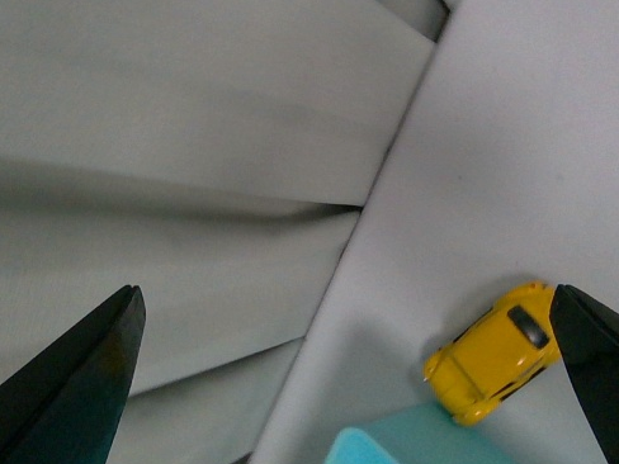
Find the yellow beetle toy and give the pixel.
(494, 350)
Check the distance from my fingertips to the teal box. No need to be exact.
218 mm
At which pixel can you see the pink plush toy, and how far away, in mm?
I can't spot any pink plush toy.
